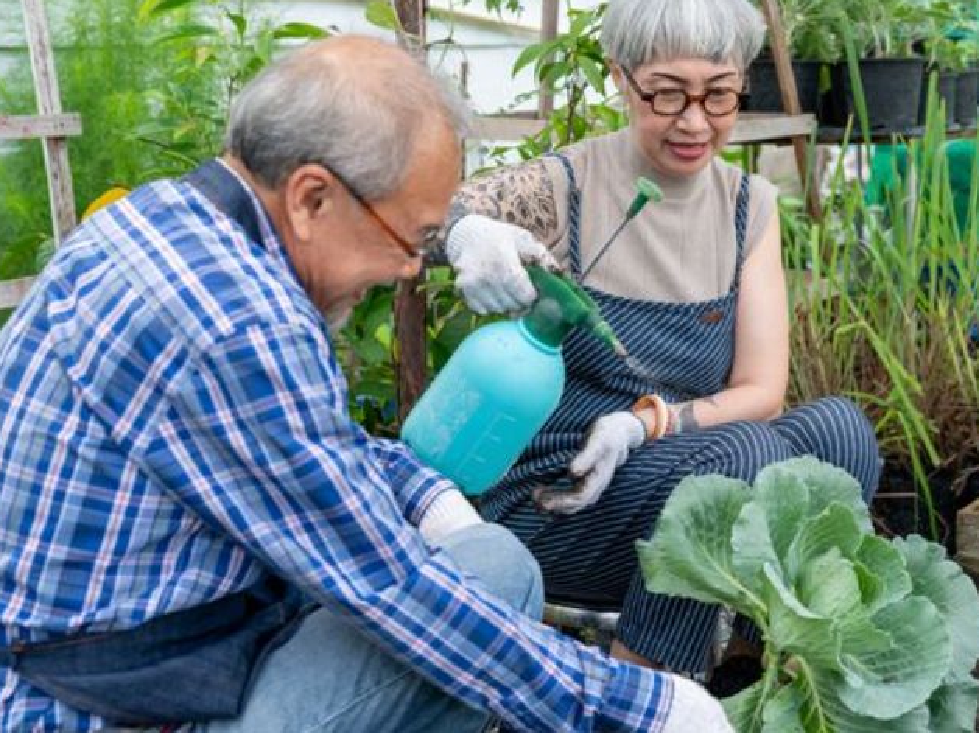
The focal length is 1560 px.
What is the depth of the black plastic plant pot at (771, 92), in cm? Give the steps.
Opposite edges: (748, 85), (822, 85)
Physical span ≈ 22.6 cm
Apparent span = 822 − 748 = 74 px
Distance from the camera = focal length × physical span ÷ apparent span = 1560 × 22.6 ÷ 74 = 476.4 cm
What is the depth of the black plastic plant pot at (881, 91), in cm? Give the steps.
Opposite edges: (825, 104), (922, 103)
Physical span ≈ 29.9 cm
Apparent span = √((922 − 825)² + (104 − 103)²) = 97 px
Distance from the camera = focal length × physical span ÷ apparent span = 1560 × 29.9 ÷ 97 = 480.9 cm
